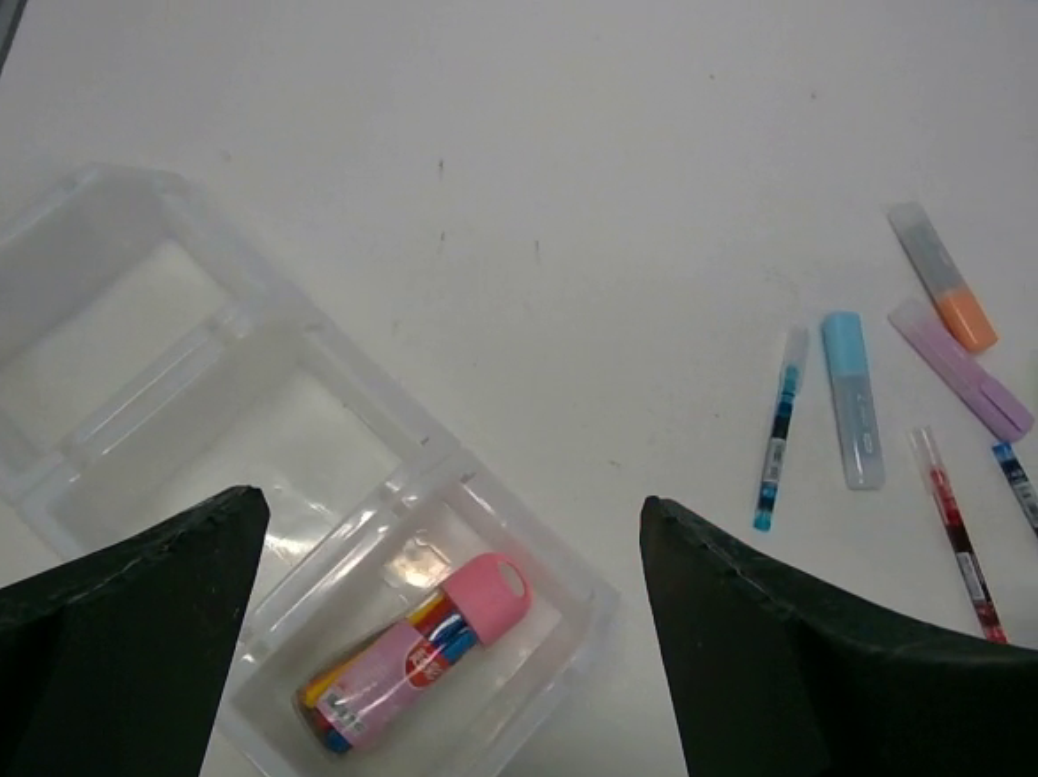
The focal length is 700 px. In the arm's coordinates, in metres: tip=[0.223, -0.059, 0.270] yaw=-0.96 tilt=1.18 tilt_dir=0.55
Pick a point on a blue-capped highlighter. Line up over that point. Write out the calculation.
Blue-capped highlighter: pixel (859, 446)
Going straight down, the gripper lands at: (402, 590)
Offset right in the picture ≈ 0.288 m
Offset up in the picture ≈ 0.095 m
Picture right, in the arm's axes = (cos(yaw), sin(yaw)) = (cos(-0.96), sin(-0.96)) = (0.574, -0.819)
Picture up, in the arm's axes = (-sin(yaw), cos(yaw)) = (0.819, 0.574)
Move = offset right × picture right + offset up × picture up = 0.288 × (0.574, -0.819) + 0.095 × (0.819, 0.574) = (0.243, -0.181) m
Target = tip + move = (0.223, -0.059) + (0.243, -0.181) = (0.466, -0.240) m
Distance to move = √(0.243² + (-0.181)²) = 0.303 m
Lined up before the move (within 0.02 m)? 0.303 ≥ 0.02, so no
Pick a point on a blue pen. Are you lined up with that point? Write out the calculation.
Blue pen: pixel (792, 367)
Going straight down, the gripper lands at: (402, 590)
Offset right in the picture ≈ 0.251 m
Offset up in the picture ≈ 0.149 m
Picture right, in the arm's axes = (cos(yaw), sin(yaw)) = (cos(-0.96), sin(-0.96)) = (0.574, -0.819)
Picture up, in the arm's axes = (-sin(yaw), cos(yaw)) = (0.819, 0.574)
Move = offset right × picture right + offset up × picture up = 0.251 × (0.574, -0.819) + 0.149 × (0.819, 0.574) = (0.266, -0.120) m
Target = tip + move = (0.223, -0.059) + (0.266, -0.120) = (0.489, -0.179) m
Distance to move = √(0.266² + (-0.120)²) = 0.292 m
Lined up (within 0.02 m)? 0.292 ≥ 0.02, so no
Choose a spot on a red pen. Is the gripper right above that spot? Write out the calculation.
Red pen: pixel (923, 443)
Going straight down, the gripper lands at: (402, 590)
Offset right in the picture ≈ 0.340 m
Offset up in the picture ≈ 0.102 m
Picture right, in the arm's axes = (cos(yaw), sin(yaw)) = (cos(-0.96), sin(-0.96)) = (0.574, -0.819)
Picture up, in the arm's axes = (-sin(yaw), cos(yaw)) = (0.819, 0.574)
Move = offset right × picture right + offset up × picture up = 0.340 × (0.574, -0.819) + 0.102 × (0.819, 0.574) = (0.279, -0.220) m
Target = tip + move = (0.223, -0.059) + (0.279, -0.220) = (0.502, -0.279) m
Distance to move = √(0.279² + (-0.220)²) = 0.355 m
Lined up (within 0.02 m)? 0.355 ≥ 0.02, so no
